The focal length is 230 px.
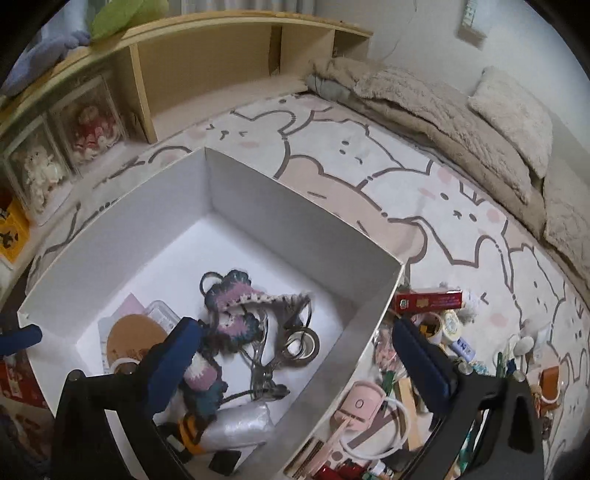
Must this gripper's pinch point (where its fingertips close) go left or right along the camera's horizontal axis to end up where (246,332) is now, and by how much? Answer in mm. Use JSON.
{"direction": "left", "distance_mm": 54}

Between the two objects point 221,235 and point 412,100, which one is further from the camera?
point 412,100

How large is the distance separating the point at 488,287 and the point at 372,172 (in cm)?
33.2

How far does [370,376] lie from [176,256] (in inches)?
11.43

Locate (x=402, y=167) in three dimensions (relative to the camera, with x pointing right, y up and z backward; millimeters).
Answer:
(248, 205, -471)

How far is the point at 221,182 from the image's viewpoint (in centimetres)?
26.7

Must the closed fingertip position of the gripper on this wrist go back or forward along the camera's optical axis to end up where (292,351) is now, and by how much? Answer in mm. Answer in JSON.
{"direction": "forward", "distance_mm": 88}

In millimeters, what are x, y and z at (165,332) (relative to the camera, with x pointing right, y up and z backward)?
(-130, -76, -187)

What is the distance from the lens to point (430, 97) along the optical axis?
473mm

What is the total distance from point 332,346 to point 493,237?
0.451 m

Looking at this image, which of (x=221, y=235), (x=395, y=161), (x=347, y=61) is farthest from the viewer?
(x=347, y=61)

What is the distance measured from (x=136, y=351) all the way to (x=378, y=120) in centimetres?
76.4

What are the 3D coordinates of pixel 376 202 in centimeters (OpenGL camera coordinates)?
(14.8, 9.6, -39.9)

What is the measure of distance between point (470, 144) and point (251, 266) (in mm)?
679

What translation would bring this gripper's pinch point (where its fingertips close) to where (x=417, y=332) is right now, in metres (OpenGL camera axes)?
(0.053, 0.002, 0.042)

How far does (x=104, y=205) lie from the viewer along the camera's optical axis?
11.84 inches

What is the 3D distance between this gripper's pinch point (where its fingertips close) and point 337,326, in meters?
0.150

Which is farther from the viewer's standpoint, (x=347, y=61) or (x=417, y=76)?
(x=347, y=61)

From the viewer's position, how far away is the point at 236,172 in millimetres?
239

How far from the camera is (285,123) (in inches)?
20.04

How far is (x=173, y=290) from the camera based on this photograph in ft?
0.826

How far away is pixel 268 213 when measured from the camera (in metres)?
0.253

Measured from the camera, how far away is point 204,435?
14.2 centimetres

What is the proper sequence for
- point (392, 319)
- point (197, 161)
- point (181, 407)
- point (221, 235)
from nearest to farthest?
point (181, 407) < point (197, 161) < point (392, 319) < point (221, 235)

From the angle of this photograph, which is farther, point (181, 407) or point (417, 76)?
point (417, 76)

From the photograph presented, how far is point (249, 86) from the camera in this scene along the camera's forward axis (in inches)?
24.62

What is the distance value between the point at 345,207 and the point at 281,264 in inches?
6.50
